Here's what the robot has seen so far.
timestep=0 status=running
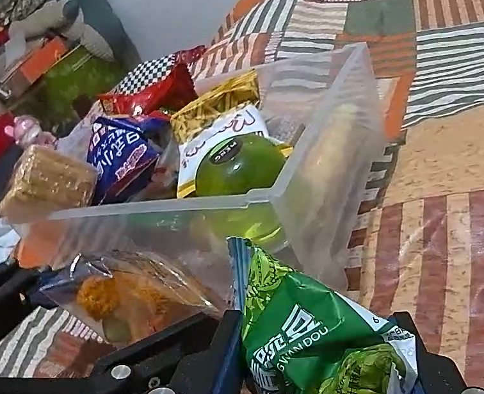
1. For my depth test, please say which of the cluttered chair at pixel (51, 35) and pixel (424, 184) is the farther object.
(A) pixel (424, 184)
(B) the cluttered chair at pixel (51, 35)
B
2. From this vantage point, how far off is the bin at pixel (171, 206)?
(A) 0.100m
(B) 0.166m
B
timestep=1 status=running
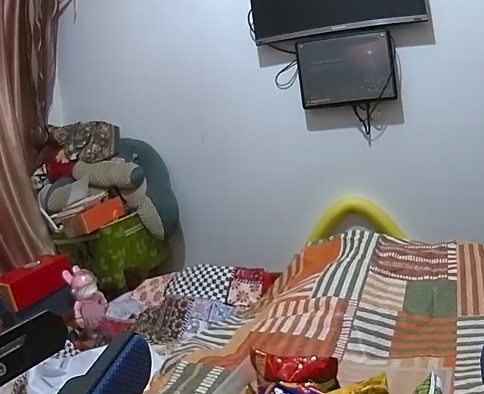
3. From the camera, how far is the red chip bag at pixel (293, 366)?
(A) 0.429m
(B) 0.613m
A
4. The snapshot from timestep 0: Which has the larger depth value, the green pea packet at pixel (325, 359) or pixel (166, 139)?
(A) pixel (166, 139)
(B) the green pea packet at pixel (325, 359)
A
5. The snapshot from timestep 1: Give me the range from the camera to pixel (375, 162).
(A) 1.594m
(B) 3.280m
A
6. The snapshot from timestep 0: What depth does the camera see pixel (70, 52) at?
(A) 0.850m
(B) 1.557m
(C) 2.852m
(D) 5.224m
B
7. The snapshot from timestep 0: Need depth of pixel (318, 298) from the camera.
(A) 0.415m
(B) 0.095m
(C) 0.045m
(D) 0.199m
B
